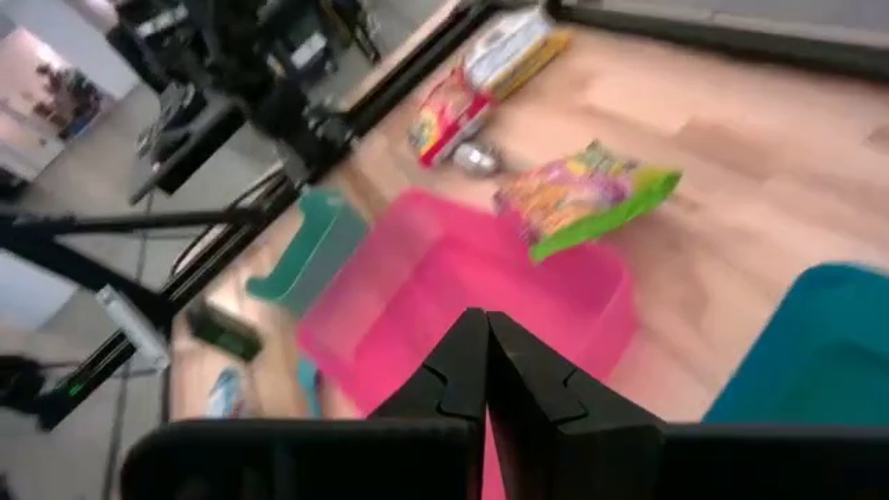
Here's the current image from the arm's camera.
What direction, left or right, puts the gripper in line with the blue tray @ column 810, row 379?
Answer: Right, as far as I can tell.
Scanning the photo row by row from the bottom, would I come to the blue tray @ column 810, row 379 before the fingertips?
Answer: Yes.
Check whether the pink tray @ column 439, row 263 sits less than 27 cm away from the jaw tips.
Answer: No
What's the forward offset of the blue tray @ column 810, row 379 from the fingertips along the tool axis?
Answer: Estimated 4.7 in.
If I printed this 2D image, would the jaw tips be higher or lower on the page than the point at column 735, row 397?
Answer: The jaw tips are higher in the 2D image.
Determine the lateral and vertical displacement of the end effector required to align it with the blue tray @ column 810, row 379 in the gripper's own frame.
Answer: The gripper should go 7.8 in to the right and 4.0 in down.
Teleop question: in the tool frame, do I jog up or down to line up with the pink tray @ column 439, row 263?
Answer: The gripper should go down.
